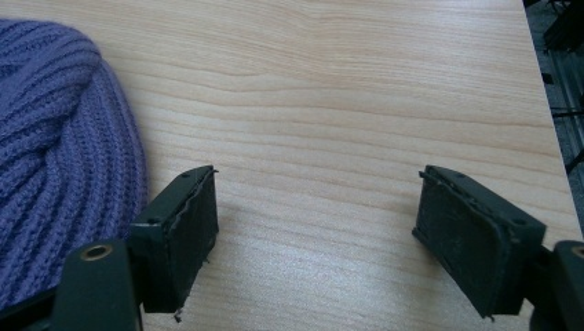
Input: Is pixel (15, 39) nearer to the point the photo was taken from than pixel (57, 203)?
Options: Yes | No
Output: No
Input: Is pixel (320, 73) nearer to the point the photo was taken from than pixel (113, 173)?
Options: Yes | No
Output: No
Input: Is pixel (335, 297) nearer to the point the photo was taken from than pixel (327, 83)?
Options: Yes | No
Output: Yes
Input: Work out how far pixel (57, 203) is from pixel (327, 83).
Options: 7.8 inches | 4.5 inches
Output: 4.5 inches
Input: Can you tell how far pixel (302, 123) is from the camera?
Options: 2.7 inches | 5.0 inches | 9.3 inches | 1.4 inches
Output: 5.0 inches
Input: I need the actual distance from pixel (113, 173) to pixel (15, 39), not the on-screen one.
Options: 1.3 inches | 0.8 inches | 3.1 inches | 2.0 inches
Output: 3.1 inches
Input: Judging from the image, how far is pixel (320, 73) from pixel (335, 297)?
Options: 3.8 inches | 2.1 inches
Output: 3.8 inches
